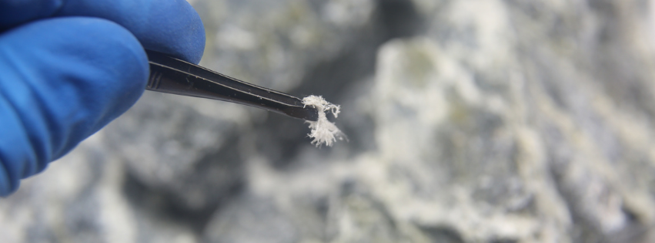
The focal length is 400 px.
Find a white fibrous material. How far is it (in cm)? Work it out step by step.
Pixel: (322, 123)
Edges: (315, 96), (329, 145)
Apparent span = sqrt((329 - 315)^2 + (145 - 96)^2) = 51 px
True span ≈ 1.4 cm
Depth = focal length * true span / apparent span = 400 * 1.4 / 51 = 11.0 cm
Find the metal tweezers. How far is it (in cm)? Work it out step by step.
Pixel: (219, 87)
Edges: (150, 69), (318, 115)
Apparent span = sqrt((318 - 150)^2 + (115 - 69)^2) = 174 px
True span ≈ 3.9 cm
Depth = focal length * true span / apparent span = 400 * 3.9 / 174 = 9.0 cm
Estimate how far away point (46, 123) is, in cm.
7.9
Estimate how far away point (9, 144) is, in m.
0.073
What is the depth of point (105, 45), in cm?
8.2
